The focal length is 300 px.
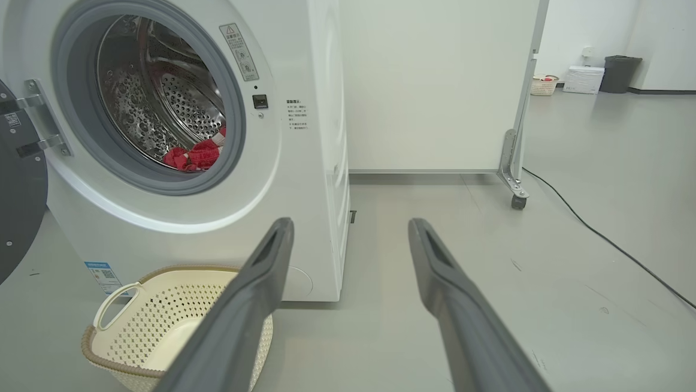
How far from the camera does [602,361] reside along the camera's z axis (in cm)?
54.2

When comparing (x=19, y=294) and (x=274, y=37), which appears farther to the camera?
(x=19, y=294)

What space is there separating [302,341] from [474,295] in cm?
60.2

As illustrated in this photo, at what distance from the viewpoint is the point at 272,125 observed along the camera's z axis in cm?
48.6

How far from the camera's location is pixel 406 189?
1214mm

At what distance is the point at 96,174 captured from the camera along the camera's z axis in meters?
0.543

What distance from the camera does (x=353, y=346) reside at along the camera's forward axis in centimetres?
58.8

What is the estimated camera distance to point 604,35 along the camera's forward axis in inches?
107.53

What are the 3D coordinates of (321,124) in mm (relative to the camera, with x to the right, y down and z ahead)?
(-42, -111, 471)

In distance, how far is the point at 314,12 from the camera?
418 millimetres

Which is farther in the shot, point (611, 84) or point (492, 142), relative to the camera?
point (611, 84)

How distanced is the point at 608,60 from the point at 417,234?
11.726 ft

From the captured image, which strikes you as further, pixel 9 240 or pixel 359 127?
pixel 359 127

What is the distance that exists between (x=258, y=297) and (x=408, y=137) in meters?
1.087

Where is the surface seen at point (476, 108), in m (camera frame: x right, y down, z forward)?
(0.439, -0.298, 1.046)

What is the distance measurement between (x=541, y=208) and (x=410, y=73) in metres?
0.661

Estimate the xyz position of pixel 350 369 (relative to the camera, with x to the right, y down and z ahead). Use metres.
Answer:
(0.004, 0.335, 0.542)

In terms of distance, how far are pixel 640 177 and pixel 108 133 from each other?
72.81 inches

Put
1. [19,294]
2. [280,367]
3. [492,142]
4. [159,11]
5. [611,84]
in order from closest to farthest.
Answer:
[159,11] < [280,367] < [19,294] < [492,142] < [611,84]

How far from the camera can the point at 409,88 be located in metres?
1.025

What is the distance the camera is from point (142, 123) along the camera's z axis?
30.72 inches

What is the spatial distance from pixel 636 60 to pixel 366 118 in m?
2.902

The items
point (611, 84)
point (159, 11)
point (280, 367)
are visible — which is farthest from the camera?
point (611, 84)
